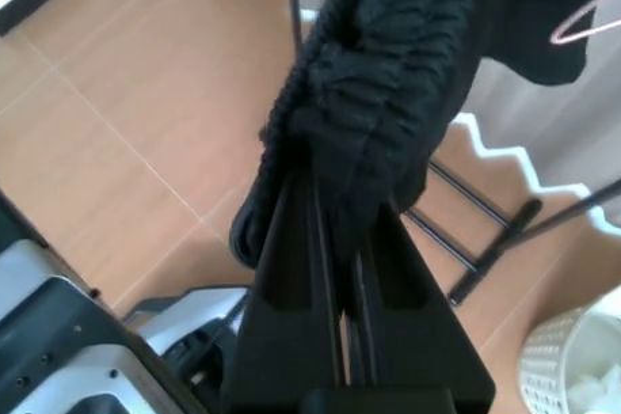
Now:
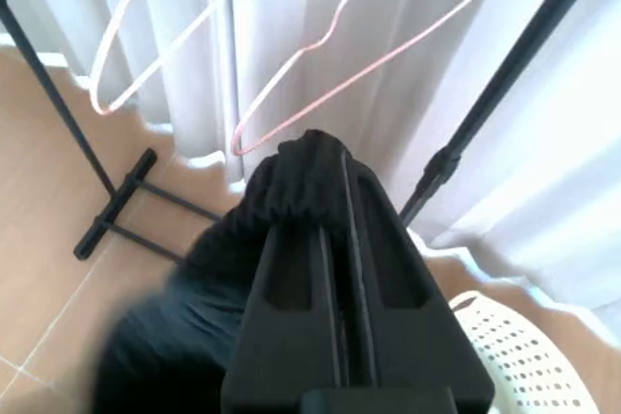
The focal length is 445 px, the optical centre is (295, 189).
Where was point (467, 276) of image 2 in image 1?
out of view
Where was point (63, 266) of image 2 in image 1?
[245, 149]
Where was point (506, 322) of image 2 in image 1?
out of view
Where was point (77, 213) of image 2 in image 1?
[265, 101]
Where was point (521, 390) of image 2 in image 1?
out of view
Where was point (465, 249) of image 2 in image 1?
out of view
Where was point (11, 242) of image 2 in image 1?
[208, 113]
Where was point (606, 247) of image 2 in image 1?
out of view
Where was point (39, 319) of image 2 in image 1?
[221, 184]
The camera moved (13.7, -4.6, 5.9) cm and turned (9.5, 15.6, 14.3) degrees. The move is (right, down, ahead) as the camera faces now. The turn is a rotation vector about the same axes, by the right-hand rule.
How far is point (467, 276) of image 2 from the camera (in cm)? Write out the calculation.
Match in image 1: out of view, so can't triangulate
Depth by eye ≈ 136.4 cm
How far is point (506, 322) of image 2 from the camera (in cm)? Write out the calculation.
Match in image 1: out of view, so can't triangulate
Depth by eye ≈ 101.9 cm
